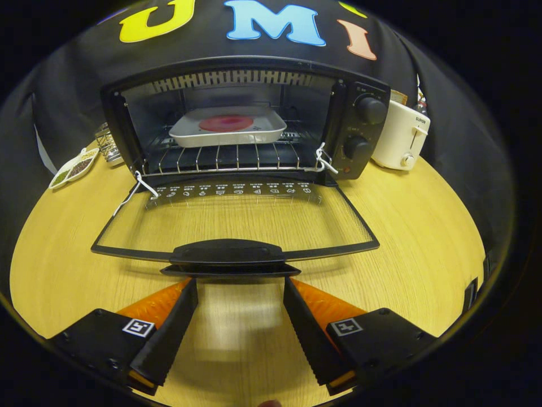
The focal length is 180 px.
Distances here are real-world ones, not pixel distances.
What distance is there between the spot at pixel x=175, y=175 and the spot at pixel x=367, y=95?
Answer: The distance of the spot at pixel x=175, y=175 from the spot at pixel x=367, y=95 is about 27.3 cm.
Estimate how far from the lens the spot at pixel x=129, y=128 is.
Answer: In this image, the depth of the spot at pixel x=129, y=128 is roughly 15.1 cm.
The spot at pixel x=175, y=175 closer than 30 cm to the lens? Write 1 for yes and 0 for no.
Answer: 1
